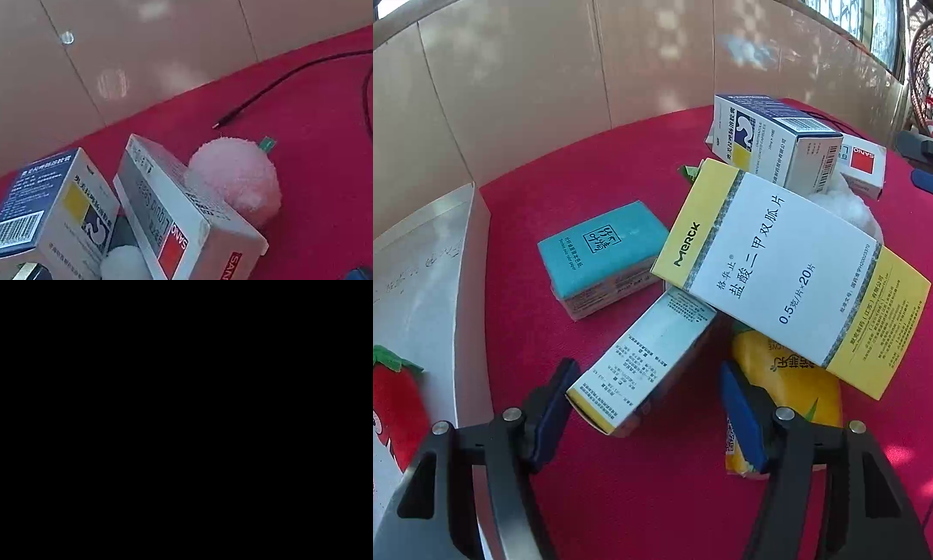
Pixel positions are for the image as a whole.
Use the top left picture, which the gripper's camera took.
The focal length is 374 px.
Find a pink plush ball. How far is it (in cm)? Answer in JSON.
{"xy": [238, 181], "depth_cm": 21.8}
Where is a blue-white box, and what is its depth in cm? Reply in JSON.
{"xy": [51, 223], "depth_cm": 17.0}
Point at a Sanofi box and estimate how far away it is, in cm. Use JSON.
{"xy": [190, 236], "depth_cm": 15.1}
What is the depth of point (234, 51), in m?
0.41
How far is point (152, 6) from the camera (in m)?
0.37
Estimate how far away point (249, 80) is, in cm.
39.4
